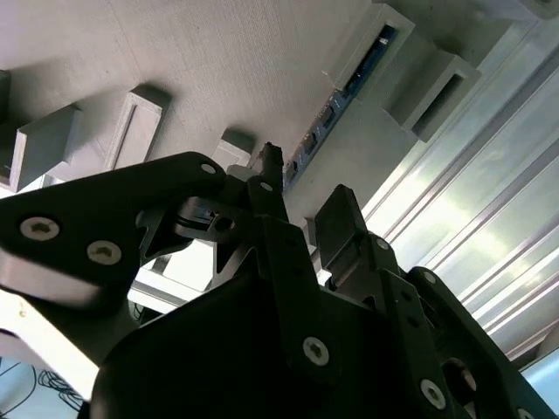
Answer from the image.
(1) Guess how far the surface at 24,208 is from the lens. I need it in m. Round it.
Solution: About 0.07 m from the camera.
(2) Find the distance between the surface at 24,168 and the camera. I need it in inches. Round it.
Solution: Looks like 6 in.
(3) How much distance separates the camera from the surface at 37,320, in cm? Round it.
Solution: The surface at 37,320 sits about 6 cm away.
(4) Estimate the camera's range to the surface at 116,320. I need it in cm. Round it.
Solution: Maybe 7 cm.
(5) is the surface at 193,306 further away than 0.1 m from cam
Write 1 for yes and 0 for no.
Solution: 0
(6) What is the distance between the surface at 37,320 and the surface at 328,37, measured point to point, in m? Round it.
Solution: It's about 0.15 m.
